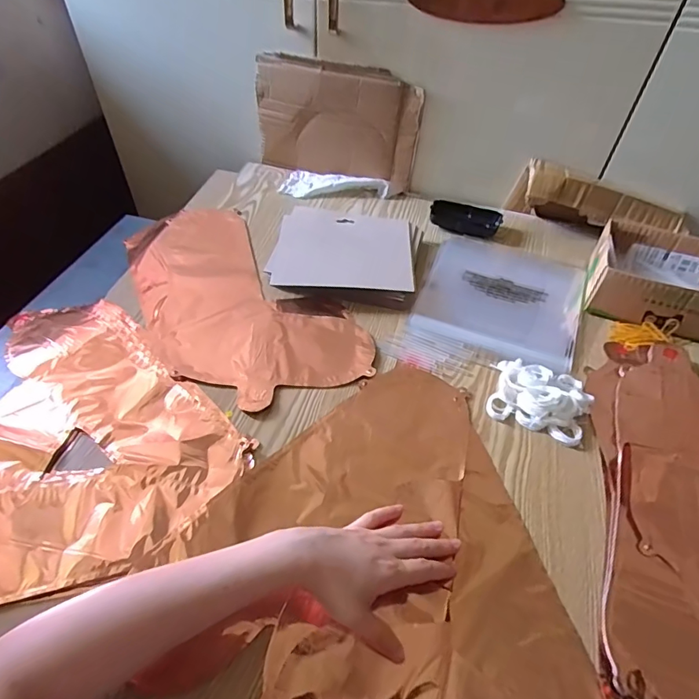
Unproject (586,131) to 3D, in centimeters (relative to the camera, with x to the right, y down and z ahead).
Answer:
(35.5, -32.8, 74.2)

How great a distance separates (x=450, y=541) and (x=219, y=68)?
1.307 meters

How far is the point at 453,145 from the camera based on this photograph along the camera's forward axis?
2.604ft

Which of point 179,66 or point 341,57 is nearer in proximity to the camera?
point 341,57

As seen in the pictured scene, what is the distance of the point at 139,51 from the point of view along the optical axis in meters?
1.077

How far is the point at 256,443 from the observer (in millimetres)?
488

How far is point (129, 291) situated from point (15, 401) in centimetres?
21.7

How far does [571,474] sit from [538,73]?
57.6cm

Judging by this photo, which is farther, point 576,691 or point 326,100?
point 326,100

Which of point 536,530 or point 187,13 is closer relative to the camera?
point 536,530

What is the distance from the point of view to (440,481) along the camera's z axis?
1.535 ft

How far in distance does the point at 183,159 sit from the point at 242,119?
21.9 cm

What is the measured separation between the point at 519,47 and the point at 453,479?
24.18 inches

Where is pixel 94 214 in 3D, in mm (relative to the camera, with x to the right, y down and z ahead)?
(-563, -294, 998)

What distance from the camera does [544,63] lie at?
70.2cm

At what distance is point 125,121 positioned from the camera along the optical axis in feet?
3.578

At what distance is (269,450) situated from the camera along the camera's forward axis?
1.587 ft

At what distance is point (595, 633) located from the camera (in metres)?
0.383

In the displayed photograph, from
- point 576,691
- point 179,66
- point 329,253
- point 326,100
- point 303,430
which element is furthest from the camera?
point 179,66

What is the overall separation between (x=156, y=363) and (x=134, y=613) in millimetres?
319

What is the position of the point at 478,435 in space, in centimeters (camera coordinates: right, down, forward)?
(13.9, 9.5, 51.1)

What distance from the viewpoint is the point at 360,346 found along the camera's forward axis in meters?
0.587

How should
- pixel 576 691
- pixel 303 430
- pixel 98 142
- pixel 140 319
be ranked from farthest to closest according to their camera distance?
pixel 98 142, pixel 140 319, pixel 303 430, pixel 576 691
